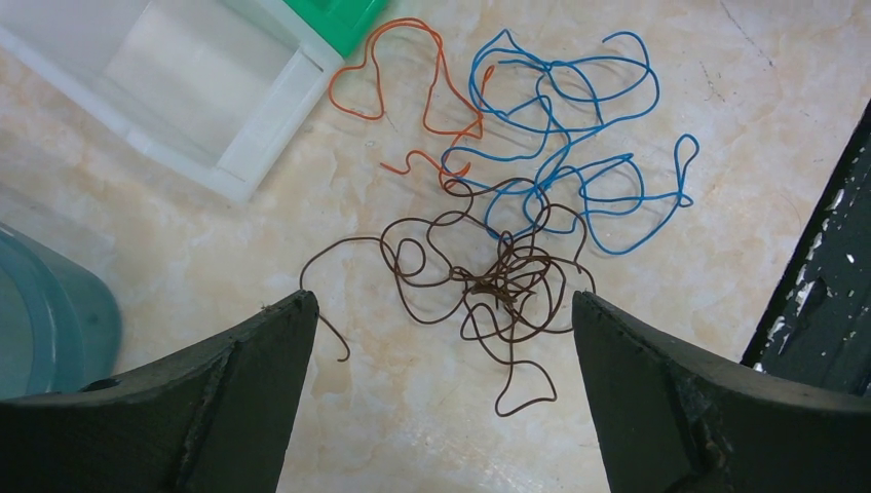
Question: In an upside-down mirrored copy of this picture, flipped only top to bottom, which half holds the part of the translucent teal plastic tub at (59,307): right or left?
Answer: left

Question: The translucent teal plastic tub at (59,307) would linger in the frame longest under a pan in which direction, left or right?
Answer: left

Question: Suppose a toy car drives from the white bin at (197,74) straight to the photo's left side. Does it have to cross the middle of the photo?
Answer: no

